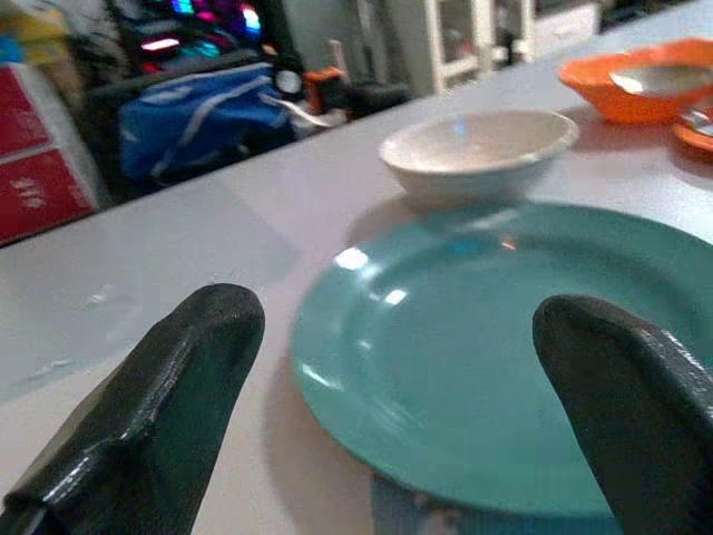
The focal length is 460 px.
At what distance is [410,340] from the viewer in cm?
25.6

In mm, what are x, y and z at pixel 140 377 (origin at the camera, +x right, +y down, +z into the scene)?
(-32, 15, 64)

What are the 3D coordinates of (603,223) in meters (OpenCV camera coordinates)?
(0.151, -0.028, 0.284)

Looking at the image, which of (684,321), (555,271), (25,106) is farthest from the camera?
(25,106)

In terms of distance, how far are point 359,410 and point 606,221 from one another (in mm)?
197

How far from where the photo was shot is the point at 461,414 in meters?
0.207

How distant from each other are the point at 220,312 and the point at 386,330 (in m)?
0.190

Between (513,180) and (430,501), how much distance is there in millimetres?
223

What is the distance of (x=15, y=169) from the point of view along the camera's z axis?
0.610m

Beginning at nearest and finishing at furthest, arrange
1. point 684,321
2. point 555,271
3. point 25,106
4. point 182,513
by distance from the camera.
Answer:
point 182,513 → point 684,321 → point 555,271 → point 25,106

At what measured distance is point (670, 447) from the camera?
0.063 m

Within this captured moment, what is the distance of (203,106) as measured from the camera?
725 mm

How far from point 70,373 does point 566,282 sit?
12.97 inches

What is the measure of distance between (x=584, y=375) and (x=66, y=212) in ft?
2.454

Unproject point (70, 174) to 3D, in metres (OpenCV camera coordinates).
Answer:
(-0.420, -0.136, 0.649)

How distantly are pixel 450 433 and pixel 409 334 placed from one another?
2.82 inches

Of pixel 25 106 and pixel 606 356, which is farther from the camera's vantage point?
pixel 25 106

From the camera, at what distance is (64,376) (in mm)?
308

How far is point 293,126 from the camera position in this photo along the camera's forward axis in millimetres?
820

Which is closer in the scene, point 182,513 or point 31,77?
point 182,513

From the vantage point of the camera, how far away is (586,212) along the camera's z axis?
0.294 meters

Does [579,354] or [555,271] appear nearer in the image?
[579,354]

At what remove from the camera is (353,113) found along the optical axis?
2.854ft
